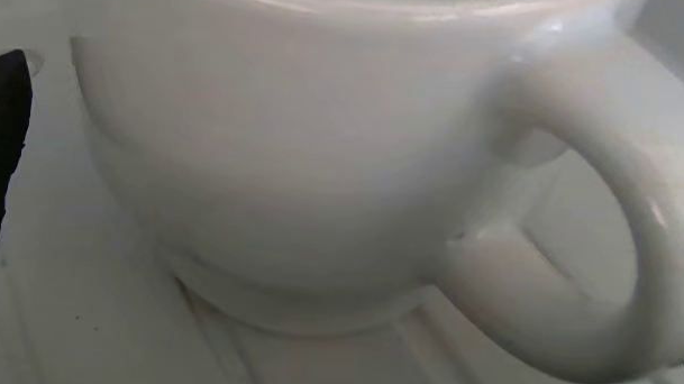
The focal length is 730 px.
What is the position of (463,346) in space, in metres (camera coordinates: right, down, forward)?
(0.021, 0.028, 0.142)

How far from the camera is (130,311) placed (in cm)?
13.8

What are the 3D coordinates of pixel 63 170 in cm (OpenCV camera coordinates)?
(-6.2, -0.5, 15.8)

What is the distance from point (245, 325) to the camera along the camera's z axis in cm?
13.8

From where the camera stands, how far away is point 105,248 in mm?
146

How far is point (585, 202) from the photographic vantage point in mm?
169

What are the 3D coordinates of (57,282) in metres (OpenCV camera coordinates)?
(-0.055, 0.018, 0.140)

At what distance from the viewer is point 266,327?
0.136 metres

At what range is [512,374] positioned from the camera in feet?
0.459

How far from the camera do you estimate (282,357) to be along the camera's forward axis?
0.136m

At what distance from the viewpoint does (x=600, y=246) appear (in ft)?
0.532

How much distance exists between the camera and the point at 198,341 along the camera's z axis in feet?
0.446
